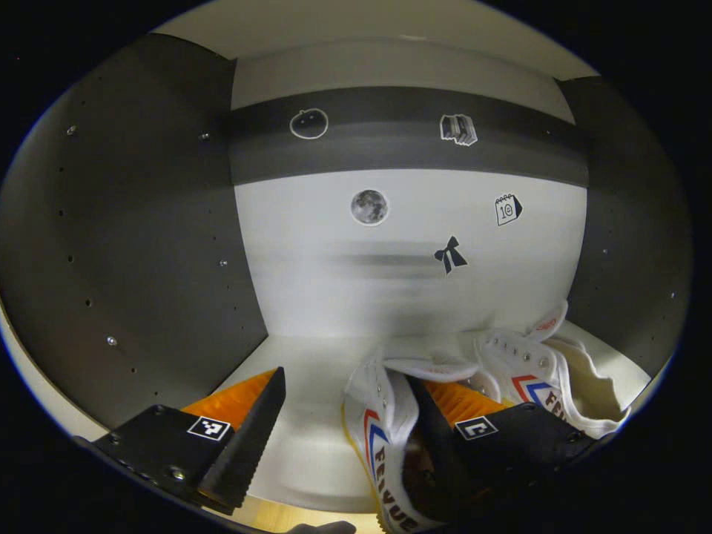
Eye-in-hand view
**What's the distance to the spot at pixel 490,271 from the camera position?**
approx. 27.7 cm

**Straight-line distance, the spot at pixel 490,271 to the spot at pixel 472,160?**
approx. 16.0 cm

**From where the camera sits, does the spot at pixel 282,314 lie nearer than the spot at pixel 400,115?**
nope

